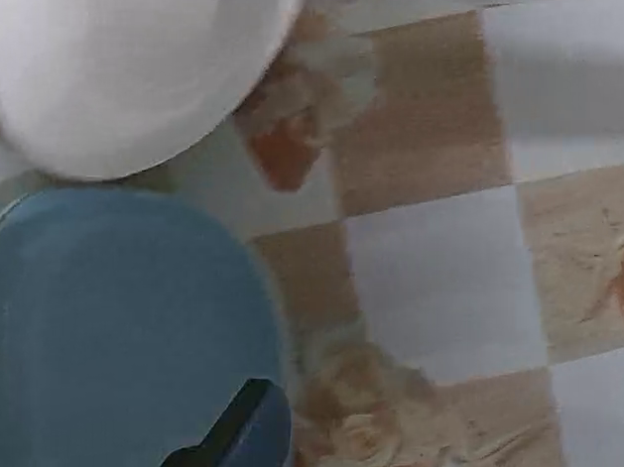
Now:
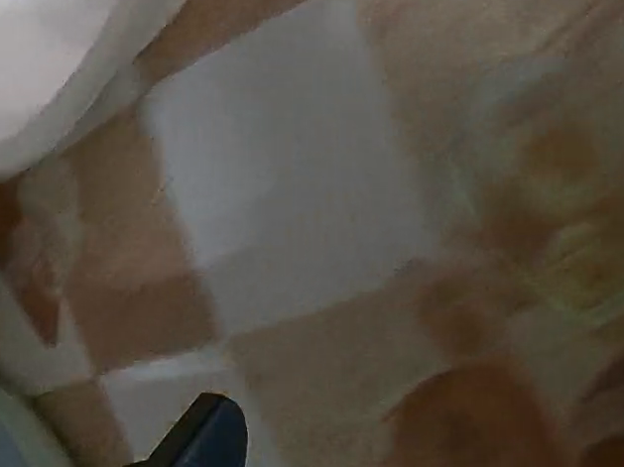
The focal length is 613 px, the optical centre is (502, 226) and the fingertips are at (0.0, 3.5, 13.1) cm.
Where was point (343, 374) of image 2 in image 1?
[601, 214]
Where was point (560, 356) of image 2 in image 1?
out of view
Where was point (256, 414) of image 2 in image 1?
[523, 244]
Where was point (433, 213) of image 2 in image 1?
out of view
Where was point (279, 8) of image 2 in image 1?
out of view
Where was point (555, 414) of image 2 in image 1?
out of view
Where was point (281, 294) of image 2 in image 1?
[569, 156]
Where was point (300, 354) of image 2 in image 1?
[575, 198]
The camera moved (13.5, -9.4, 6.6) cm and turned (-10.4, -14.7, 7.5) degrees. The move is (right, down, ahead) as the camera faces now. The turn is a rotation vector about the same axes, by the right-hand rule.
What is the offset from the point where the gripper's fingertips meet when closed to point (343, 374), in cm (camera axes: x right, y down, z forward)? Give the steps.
Match in image 1: (601, 214)
Lens distortion: small
With the camera's turn undone = (601, 214) rotated by (10.4, 14.7, -7.5) degrees = (767, 70)
Parallax in x = 767 - 343 = 424 px
Pixels from centre = 767 - 502 = 265 px
Depth = (focal length * move right - pixels from centre * move ahead) / parallax = (613 * 13.5 - 265 * 6.6) / 424 = (8275.5 - 1749) / 424 = 6526.5 / 424 = 15.4 cm
Right of the camera ≈ -4.2 cm
Down from the camera ≈ 3.9 cm
Offset = (right, down, depth) - fingertips = (-4.2, 3.9, 15.4) - (0.0, 3.5, 13.1) = (-4.2, 0.4, 2.3) cm
Between the fingers? no
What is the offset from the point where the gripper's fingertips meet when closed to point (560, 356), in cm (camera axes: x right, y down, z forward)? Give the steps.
Match in image 1: out of view, so can't triangulate
Estimated depth ≈ 14.2 cm
Right of the camera = (x - centre x) * depth / focal length = (560 - 502) * 14.2 / 613 = 1.3 cm
Down from the camera = (y - centre y) * depth / focal length = (356 - 226) * 14.2 / 613 = 3.0 cm
Offset = (right, down, depth) - fingertips = (1.3, 3.0, 14.2) - (0.0, 3.5, 13.1) = (1.3, -0.5, 1.1) cm
Between the fingers? maybe
